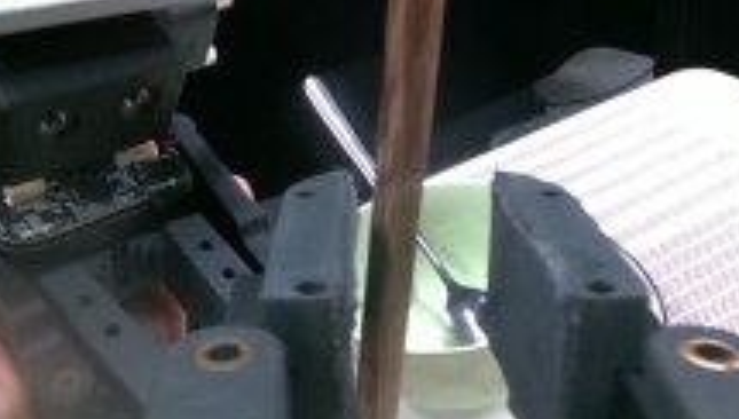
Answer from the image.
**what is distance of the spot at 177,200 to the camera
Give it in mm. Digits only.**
185

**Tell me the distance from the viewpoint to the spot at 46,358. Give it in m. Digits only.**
0.144

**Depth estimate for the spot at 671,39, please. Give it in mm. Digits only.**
1579

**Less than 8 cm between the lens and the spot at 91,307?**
Nope.

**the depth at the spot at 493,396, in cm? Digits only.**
32.7

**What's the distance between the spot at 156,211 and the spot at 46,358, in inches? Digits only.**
1.9

